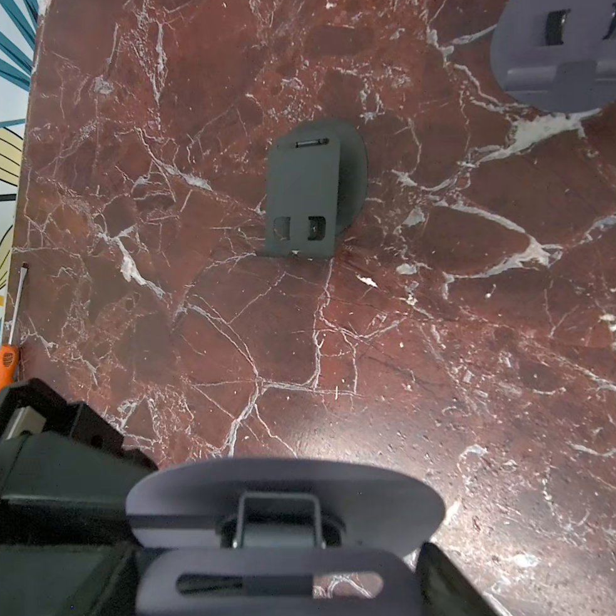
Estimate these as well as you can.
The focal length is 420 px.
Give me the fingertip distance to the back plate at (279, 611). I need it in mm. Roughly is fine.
12 mm
